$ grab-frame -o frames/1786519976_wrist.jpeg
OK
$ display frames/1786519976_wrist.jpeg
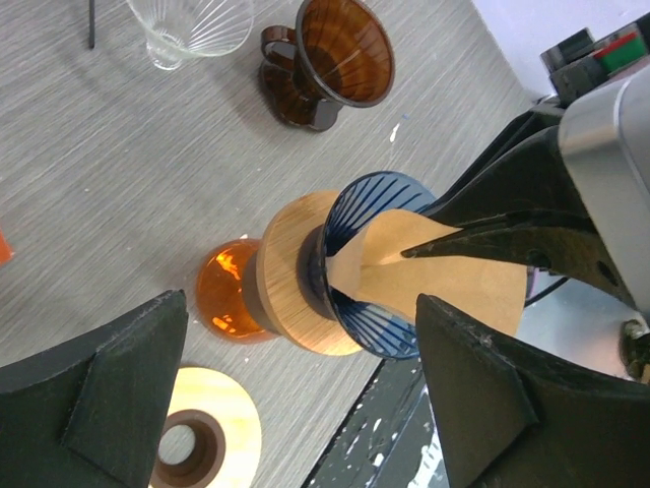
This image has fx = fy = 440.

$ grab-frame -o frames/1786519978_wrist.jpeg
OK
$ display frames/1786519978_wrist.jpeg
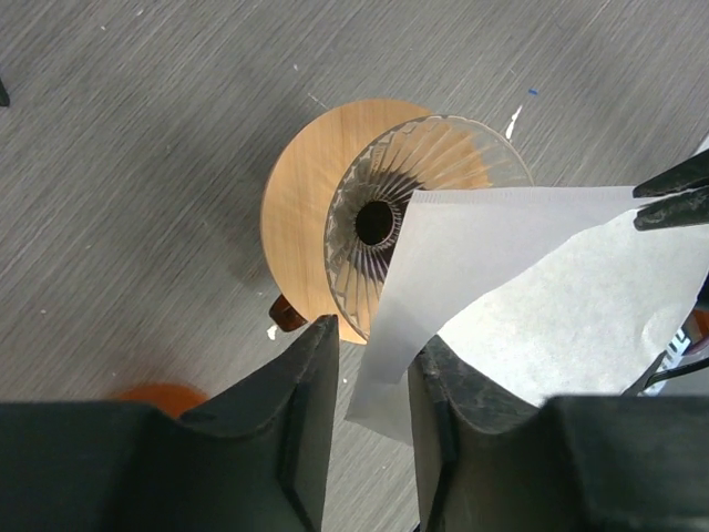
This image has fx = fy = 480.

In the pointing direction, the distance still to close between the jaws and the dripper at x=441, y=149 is 0.115 m.
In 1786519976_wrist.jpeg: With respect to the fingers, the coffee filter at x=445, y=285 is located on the right.
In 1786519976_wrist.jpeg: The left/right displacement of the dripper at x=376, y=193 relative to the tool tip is 0.039 m right.
